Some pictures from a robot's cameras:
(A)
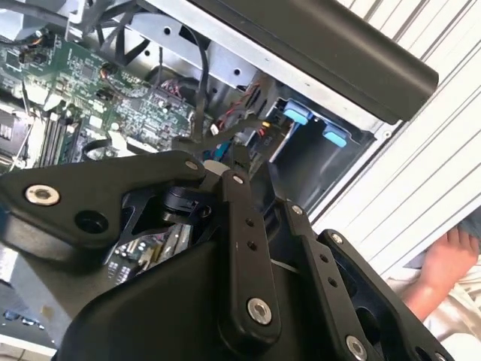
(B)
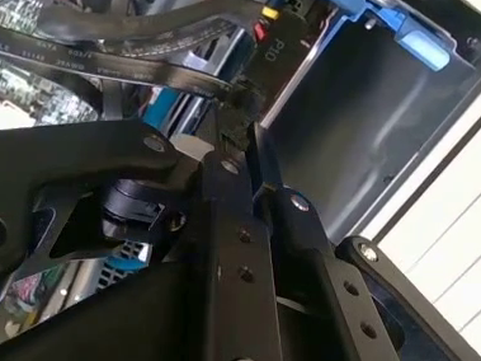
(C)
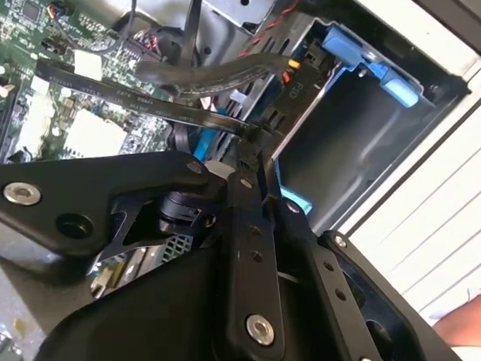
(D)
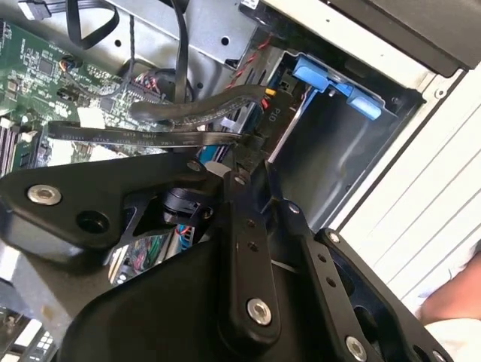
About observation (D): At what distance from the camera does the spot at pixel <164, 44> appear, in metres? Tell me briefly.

0.269 metres.

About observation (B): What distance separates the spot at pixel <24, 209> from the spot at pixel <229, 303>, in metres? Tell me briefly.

Around 0.034 metres, point to point.

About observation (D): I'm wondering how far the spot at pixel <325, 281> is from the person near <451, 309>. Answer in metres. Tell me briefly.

Somewhere around 0.632 metres.

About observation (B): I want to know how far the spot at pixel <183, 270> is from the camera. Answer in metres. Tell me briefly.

That's 0.087 metres.

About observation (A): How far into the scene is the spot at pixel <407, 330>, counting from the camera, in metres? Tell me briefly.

The depth is 0.082 metres.

